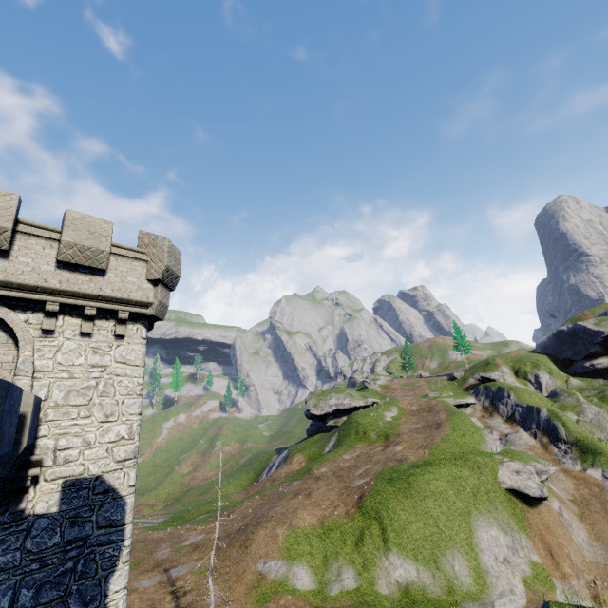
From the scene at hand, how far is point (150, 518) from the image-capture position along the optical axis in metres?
39.1

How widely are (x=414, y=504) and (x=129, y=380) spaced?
23.0 meters

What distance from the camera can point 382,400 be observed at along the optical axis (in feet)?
168

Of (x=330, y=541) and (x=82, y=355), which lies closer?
(x=82, y=355)

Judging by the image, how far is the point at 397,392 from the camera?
191 ft

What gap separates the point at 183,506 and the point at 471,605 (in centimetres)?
4961

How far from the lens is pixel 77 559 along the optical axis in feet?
28.3

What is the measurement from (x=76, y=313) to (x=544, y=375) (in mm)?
64334

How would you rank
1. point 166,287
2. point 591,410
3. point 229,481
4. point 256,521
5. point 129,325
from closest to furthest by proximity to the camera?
point 129,325, point 166,287, point 256,521, point 591,410, point 229,481

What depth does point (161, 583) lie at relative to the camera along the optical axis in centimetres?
2008

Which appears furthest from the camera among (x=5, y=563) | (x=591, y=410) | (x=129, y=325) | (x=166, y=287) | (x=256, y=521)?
(x=591, y=410)

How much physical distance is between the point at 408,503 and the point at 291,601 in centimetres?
1043

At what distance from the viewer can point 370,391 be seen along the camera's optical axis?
61562 mm

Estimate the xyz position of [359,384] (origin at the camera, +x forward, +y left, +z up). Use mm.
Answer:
(73625, -13460, -19442)

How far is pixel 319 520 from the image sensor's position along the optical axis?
24.1 metres

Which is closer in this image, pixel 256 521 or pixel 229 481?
pixel 256 521

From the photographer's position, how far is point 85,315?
33.5ft

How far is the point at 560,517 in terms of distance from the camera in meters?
23.1

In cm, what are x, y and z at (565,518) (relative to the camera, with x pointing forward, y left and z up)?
(2323, -2000, -1637)

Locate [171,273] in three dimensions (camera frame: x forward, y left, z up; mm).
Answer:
(12383, 5398, 1258)

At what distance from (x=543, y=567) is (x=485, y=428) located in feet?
65.2

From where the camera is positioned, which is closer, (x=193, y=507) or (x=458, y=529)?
(x=458, y=529)

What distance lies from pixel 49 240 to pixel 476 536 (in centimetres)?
3017
